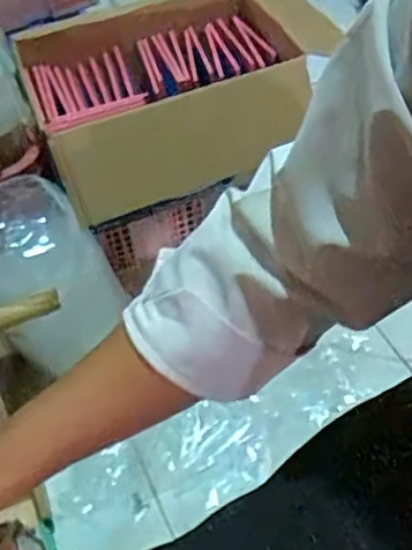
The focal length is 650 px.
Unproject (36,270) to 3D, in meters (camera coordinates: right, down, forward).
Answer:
(-0.203, -0.006, 0.788)

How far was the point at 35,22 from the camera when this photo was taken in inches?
54.01

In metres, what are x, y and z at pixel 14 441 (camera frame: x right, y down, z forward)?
(-0.113, 0.098, 0.394)

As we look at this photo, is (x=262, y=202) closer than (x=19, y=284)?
Yes

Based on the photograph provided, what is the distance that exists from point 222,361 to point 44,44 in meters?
0.74

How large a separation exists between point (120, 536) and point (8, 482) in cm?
50.5

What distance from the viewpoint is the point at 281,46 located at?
3.755 ft

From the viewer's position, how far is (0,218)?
84.3 cm

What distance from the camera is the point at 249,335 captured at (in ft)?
1.20

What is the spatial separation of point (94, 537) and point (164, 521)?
0.296ft

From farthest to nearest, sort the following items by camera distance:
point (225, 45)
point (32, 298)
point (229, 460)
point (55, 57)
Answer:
point (225, 45) > point (55, 57) > point (229, 460) > point (32, 298)

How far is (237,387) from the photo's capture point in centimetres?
39.4

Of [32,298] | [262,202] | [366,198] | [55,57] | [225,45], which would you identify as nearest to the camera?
[366,198]

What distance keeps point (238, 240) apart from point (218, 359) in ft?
0.22

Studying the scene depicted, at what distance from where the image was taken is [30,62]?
3.159ft

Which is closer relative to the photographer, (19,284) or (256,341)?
(256,341)

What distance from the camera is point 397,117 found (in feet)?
0.86

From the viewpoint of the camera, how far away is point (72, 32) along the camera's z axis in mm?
957

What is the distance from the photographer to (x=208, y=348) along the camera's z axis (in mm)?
365

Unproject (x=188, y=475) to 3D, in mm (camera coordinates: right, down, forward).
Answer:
(-22, 263, 879)

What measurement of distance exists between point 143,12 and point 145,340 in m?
0.77

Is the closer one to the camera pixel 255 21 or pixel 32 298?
pixel 32 298

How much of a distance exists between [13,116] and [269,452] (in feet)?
1.80
